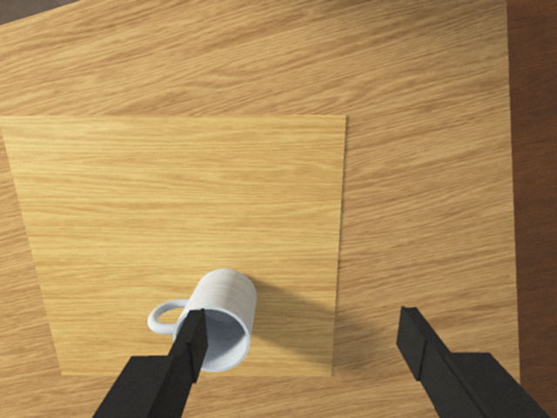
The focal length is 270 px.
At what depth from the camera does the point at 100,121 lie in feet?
0.932

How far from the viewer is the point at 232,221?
1.019 feet

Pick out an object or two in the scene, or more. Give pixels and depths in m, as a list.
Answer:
- mug (220, 325): 0.333 m

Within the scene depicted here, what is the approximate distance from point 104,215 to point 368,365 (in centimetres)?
37.8

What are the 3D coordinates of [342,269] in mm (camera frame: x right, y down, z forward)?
(77, 72, 326)

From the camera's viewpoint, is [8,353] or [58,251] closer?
[58,251]

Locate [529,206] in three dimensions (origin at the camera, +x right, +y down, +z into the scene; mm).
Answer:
(986, -9, 1069)

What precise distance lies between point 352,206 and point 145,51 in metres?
0.266

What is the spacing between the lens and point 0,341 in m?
0.355

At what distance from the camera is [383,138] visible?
288 mm

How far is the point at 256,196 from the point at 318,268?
114mm

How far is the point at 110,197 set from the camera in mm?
304

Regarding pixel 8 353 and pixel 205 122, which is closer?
pixel 205 122

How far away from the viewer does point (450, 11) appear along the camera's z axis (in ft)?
0.848

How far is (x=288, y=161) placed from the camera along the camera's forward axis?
293 millimetres

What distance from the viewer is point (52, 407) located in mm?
382

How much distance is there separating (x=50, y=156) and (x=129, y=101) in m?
0.108
